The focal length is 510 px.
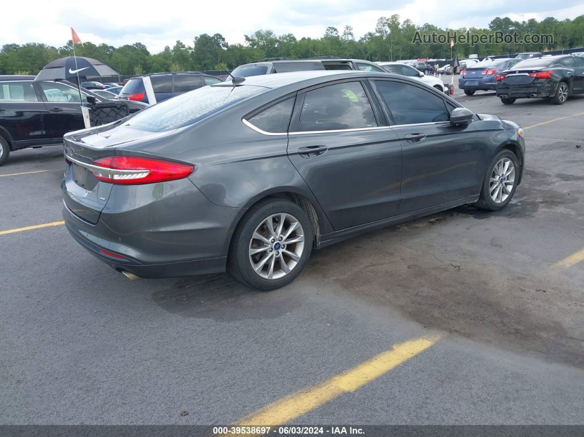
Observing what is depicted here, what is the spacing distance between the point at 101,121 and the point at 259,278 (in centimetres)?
800

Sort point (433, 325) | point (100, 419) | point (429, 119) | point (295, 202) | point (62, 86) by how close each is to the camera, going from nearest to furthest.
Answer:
point (100, 419)
point (433, 325)
point (295, 202)
point (429, 119)
point (62, 86)

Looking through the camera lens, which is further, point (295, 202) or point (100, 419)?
point (295, 202)

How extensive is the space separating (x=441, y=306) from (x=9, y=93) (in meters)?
9.87

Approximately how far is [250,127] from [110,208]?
1.20 m

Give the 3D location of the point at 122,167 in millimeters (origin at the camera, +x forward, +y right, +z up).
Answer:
(3516, -1162, 348)

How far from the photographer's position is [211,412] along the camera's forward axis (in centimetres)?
274

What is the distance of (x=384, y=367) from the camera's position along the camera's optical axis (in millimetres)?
3109

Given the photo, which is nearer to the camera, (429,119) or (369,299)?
(369,299)

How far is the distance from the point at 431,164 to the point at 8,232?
15.6ft

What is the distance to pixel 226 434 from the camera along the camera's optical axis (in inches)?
102

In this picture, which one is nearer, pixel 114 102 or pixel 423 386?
pixel 423 386

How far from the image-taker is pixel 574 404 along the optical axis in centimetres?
273

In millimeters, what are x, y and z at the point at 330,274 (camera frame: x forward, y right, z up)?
(4492, 335, -487)

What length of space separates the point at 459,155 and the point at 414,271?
1.56m

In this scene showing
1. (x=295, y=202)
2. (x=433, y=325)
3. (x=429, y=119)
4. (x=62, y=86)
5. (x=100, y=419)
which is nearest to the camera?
(x=100, y=419)

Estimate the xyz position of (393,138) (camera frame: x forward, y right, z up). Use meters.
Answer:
(4.72, 0.94, 0.74)

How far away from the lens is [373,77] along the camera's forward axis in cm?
479

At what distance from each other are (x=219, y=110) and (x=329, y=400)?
92.5 inches

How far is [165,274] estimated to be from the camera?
370 centimetres

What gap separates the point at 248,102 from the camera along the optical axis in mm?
4062

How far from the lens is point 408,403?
2.78 m

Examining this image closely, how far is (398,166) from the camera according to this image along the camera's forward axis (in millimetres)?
4758
